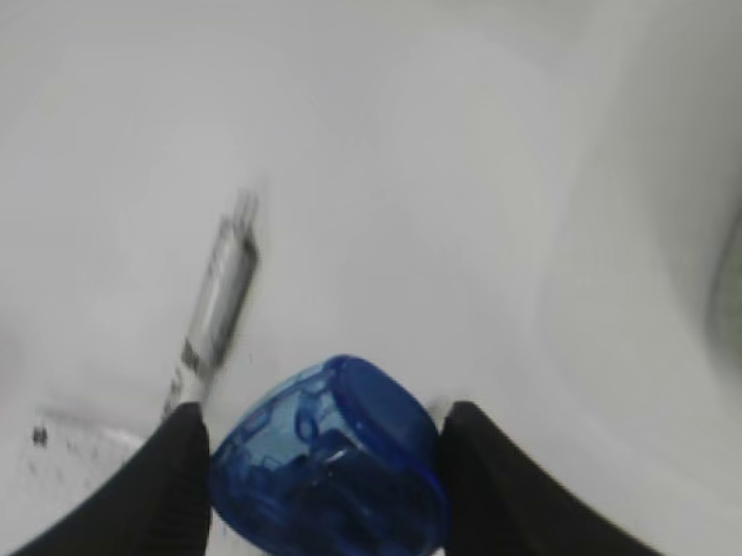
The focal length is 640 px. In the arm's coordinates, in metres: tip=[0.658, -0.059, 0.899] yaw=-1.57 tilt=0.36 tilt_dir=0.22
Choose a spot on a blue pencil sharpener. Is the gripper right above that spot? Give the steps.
Blue pencil sharpener: at (330, 467)
Spot straight below the gripper: (322, 420)
Offset right in the picture ≈ 0.003 m
Offset up in the picture ≈ -0.002 m
Picture right, in the arm's axes = (cos(yaw), sin(yaw)) = (cos(-1.57), sin(-1.57)) = (0.001, -1.000)
Picture up, in the arm's axes = (-sin(yaw), cos(yaw)) = (1.000, 0.001)
Move = offset right * picture right + offset up * picture up = 0.003 * (0.001, -1.000) + (-0.002) * (1.000, 0.001) = (-0.002, -0.003) m
Goal = tip + move = (0.658, -0.059) + (-0.002, -0.003) = (0.656, -0.062) m
Length of the move = sqrt((-0.002)^2 + (-0.003)^2) = 0.004 m
Lined up (within 0.02 m)? 0.004 < 0.02, so yes
